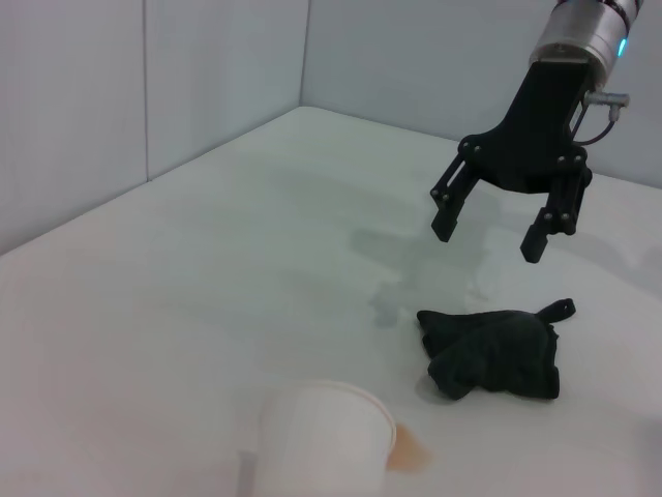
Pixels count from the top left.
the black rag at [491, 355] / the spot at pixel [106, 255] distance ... 325 mm
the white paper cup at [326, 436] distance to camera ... 310 mm
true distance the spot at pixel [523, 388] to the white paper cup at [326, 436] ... 192 mm
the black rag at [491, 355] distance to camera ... 442 mm
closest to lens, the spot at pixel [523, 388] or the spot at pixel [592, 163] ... the spot at pixel [523, 388]
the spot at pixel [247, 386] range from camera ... 420 mm
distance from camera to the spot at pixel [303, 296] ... 522 mm
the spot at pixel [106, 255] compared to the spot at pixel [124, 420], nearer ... the spot at pixel [124, 420]
